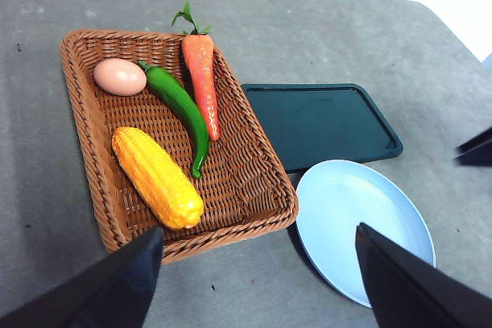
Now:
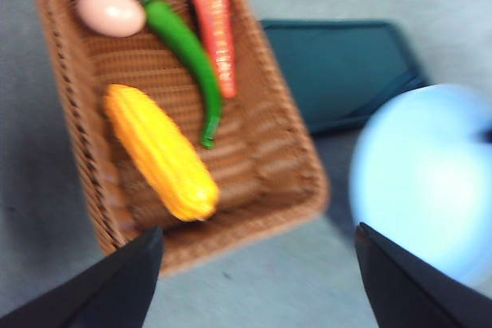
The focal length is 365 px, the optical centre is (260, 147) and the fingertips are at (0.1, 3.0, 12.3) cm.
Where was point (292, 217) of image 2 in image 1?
[269, 223]
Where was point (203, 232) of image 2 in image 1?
[192, 238]
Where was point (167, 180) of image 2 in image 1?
[162, 193]
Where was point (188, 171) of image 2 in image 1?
[179, 187]
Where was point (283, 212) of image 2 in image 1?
[261, 221]
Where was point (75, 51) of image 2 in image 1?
[91, 103]
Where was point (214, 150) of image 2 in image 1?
[203, 181]
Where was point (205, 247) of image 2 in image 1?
[193, 245]
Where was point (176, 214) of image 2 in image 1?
[169, 224]
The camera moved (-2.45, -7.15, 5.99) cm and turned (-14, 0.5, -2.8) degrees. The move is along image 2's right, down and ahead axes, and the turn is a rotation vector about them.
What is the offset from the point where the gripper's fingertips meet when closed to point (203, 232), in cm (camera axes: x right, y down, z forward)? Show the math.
Match in image 1: (192, 238)
Lens distortion: small
Without the rotation = (192, 238) rotated by (14, -0.5, 2.8) degrees = (189, 144)
Disparity in y = 144 - 232 = -88 px
Pixels from centre = 144 - 147 = -3 px
Depth = (focal length * move down - pixels from centre * move ahead) / disparity = (365 * (-7.15) - (-3) * 5.99) / (-88) = (-2609.75 - (-17.97)) / (-88) = -2591.78 / (-88) = 29.5 cm
Right of the camera = (x - centre x) * depth / focal length = (203 - 260) * 29.5 / 365 = -4.6 cm
Down from the camera = (y - centre y) * depth / focal length = (232 - 147) * 29.5 / 365 = 6.9 cm
Offset = (right, down, depth) - fingertips = (-4.6, 6.9, 29.5) - (0.1, 3.0, 12.3) = (-4.7, 3.9, 17.2) cm
If I closed now, would that point be between the fingertips? no
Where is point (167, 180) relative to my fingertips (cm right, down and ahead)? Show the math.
Match in image 1: (162, 193)
Lens distortion: small
Without the rotation = (162, 193) rotated by (14, -0.5, 2.8) degrees = (159, 98)
Disparity in y = 98 - 180 = -82 px
Pixels from centre = 98 - 147 = -49 px
Depth = (focal length * move down - pixels from centre * move ahead) / disparity = (365 * (-7.15) - (-49) * 5.99) / (-82) = (-2609.75 - (-293.51)) / (-82) = -2316.24 / (-82) = 28.2 cm
Right of the camera = (x - centre x) * depth / focal length = (167 - 260) * 28.2 / 365 = -7.2 cm
Down from the camera = (y - centre y) * depth / focal length = (180 - 147) * 28.2 / 365 = 2.5 cm
Offset = (right, down, depth) - fingertips = (-7.2, 2.5, 28.2) - (0.1, 3.0, 12.3) = (-7.3, -0.5, 15.9) cm
If I closed now, would that point be between the fingertips? no
